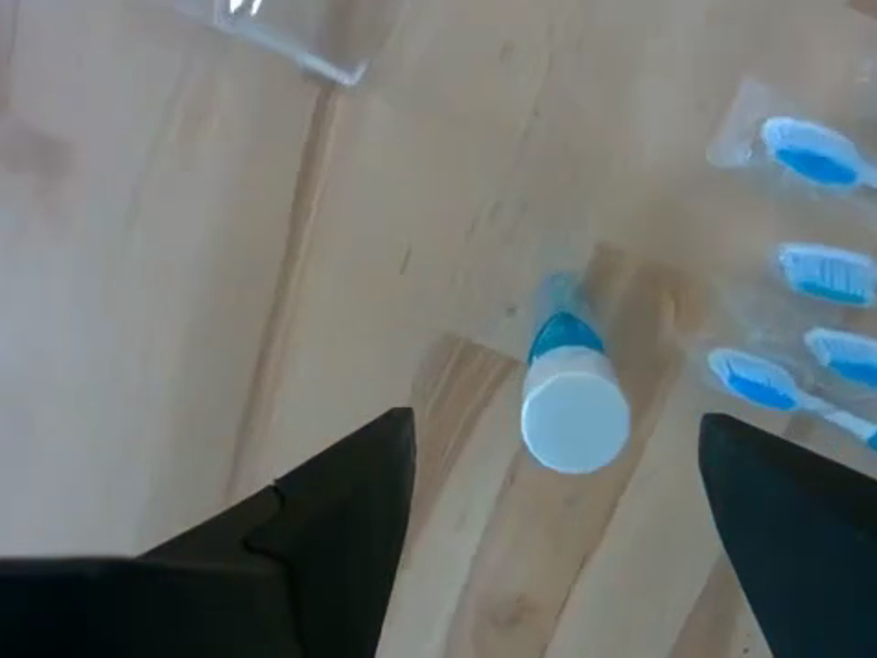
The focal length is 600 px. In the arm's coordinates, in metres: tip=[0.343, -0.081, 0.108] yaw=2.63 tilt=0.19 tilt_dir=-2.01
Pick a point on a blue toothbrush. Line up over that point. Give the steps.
Blue toothbrush: at (754, 378)
Where the gripper would land: (552, 401)
Gap right in the image ~ 0.088 m
Gap up in the image ~ -0.022 m (measured in the arm's xy plane; from this camera angle, the point appears above the landing spot)
Image right, in the arm's axes = (cos(yaw), sin(yaw)) = (cos(2.63), sin(2.63)) = (-0.872, 0.490)
Image up, in the arm's axes = (-sin(yaw), cos(yaw)) = (-0.490, -0.872)
Move = gap right * image right + gap up * image up = 0.088 * (-0.872, 0.490) + (-0.022) * (-0.490, -0.872) = (-0.066, 0.062) m
New position = tip + move = (0.343, -0.081) + (-0.066, 0.062) = (0.277, -0.019) m
Distance to move = sqrt((-0.066)**2 + 0.062**2) = 0.091 m
Already lined up (within 0.02 m)? 0.091 >= 0.02, so no
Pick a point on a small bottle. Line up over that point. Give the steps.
Small bottle: at (575, 411)
Where the gripper would land: (552, 401)
Gap right in the image ~ 0.005 m
Gap up in the image ~ -0.002 m
Image right, in the arm's axes = (cos(yaw), sin(yaw)) = (cos(2.63), sin(2.63)) = (-0.872, 0.490)
Image up, in the arm's axes = (-sin(yaw), cos(yaw)) = (-0.490, -0.872)
Move = gap right * image right + gap up * image up = 0.005 * (-0.872, 0.490) + (-0.002) * (-0.490, -0.872) = (-0.003, 0.004) m
New position = tip + move = (0.343, -0.081) + (-0.003, 0.004) = (0.340, -0.077) m
Distance to move = sqrt((-0.003)**2 + 0.004**2) = 0.005 m
Already lined up (within 0.02 m)? 0.005 < 0.02, so yes
